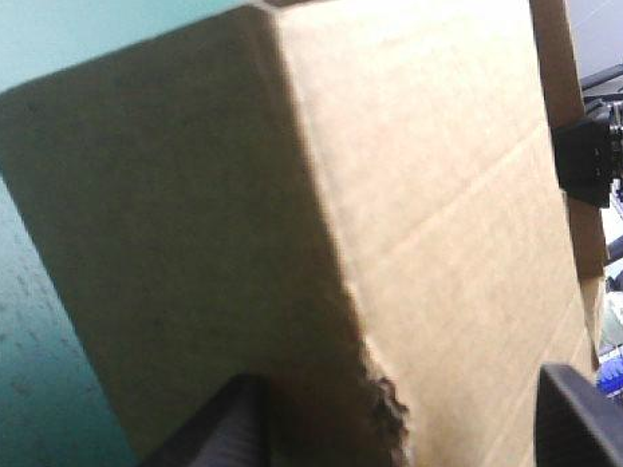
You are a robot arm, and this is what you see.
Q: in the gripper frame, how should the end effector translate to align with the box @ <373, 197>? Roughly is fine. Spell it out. left one centimetre and up four centimetres
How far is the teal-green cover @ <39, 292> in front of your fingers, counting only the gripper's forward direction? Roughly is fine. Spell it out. twenty-two centimetres
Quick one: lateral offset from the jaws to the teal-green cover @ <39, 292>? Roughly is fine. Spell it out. left eighteen centimetres
